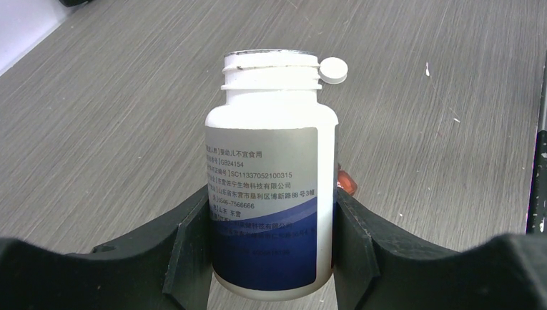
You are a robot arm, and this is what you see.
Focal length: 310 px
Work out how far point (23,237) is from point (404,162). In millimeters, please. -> Estimated: 440 mm.
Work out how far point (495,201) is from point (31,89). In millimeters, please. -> Estimated: 618 mm.
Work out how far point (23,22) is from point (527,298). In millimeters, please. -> Estimated: 643 mm.
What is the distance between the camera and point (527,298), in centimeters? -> Roughly 3.4 cm.
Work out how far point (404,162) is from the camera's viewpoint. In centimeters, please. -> 37.1 cm from the camera.
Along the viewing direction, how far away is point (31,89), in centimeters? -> It's 43.6 cm away.
